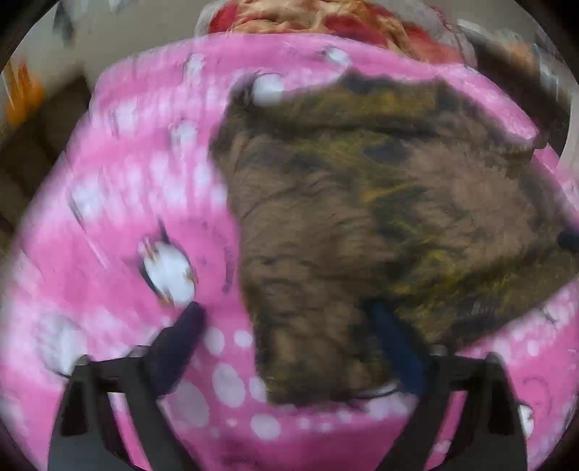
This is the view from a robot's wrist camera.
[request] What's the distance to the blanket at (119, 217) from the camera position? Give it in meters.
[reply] That's 0.134 m.
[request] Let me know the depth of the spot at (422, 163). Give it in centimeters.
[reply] I'd estimate 14.1 cm.
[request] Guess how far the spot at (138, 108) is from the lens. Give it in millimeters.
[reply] Estimated at 204 mm.
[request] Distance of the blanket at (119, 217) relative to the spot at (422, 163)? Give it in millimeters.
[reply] Close to 236 mm.
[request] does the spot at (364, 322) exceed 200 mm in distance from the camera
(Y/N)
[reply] N
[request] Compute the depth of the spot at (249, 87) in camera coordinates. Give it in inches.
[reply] 7.1 in.
